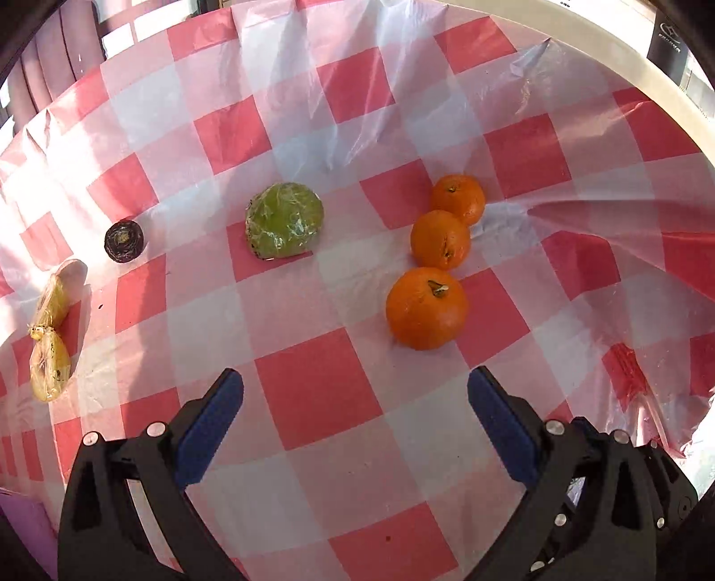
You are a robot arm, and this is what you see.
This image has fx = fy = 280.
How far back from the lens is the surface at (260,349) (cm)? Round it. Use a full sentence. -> Seen from the camera, the surface at (260,349) lies at a depth of 15 cm.
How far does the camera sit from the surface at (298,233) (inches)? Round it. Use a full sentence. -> The surface at (298,233) has a depth from the camera of 7 in.
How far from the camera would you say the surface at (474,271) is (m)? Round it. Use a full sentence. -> The surface at (474,271) lies at roughly 0.18 m from the camera.
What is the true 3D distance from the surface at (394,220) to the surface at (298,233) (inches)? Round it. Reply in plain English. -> Straight-line distance, the surface at (394,220) to the surface at (298,233): 3 in.
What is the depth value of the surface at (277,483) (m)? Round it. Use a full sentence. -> From the lens, the surface at (277,483) is about 0.12 m away.
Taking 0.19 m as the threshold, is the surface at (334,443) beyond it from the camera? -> No
